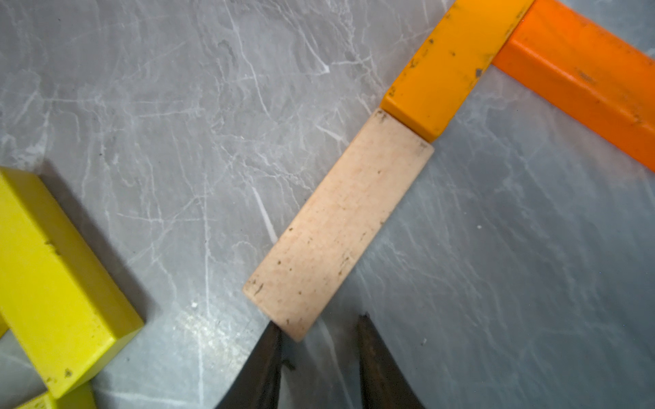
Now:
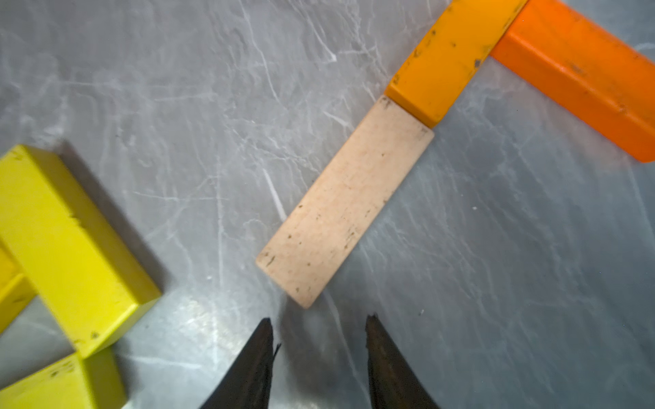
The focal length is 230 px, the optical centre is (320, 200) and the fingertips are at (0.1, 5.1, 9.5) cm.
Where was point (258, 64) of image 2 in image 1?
[248, 77]
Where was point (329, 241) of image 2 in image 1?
[322, 266]
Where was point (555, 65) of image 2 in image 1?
[562, 74]
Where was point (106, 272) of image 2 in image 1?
[81, 303]
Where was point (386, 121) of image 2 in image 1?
[381, 136]
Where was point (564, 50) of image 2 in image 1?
[572, 57]
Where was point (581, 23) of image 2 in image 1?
[589, 28]
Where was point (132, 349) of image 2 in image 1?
[112, 384]
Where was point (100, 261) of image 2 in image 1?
[74, 291]
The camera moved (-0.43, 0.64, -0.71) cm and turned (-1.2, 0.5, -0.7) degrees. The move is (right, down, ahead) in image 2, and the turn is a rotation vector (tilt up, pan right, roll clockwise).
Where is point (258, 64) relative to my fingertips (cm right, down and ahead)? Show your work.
Match in image 1: (248, 77)
Lens distortion: small, but non-square pixels can throw off triangulation
Depth ≈ 12.3 cm
Right of the camera ≈ -3.3 cm
Down from the camera ≈ -6.8 cm
Offset = (right, down, depth) - fingertips = (-3.3, -6.8, 12.3) - (0.1, 5.1, 9.5) = (-3.4, -11.9, 2.8) cm
Between the fingers? no
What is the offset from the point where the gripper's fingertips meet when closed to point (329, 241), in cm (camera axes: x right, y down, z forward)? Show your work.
Match in image 1: (322, 266)
Lens distortion: small
Corrected for the turn = (322, 266) rotated by (1.2, -0.5, 0.7) degrees = (319, 261)
Parallax in y = 261 - 241 = 20 px
Pixels from centre = 261 - 200 = 61 px
Depth = (focal length * move down - pixels from centre * move ahead) / parallax = (230 * 0.64 - 61 * (-0.71)) / 20 = (147.2 - (-43.31)) / 20 = 190.51 / 20 = 9.5 cm
Right of the camera = (x - centre x) * depth / focal length = (329 - 320) * 9.5 / 230 = 0.4 cm
Down from the camera = (y - centre y) * depth / focal length = (241 - 200) * 9.5 / 230 = 1.7 cm
Offset = (right, down, depth) - fingertips = (0.4, 1.7, 9.5) - (0.1, 5.1, 9.5) = (0.3, -3.4, 0.0) cm
Between the fingers? no
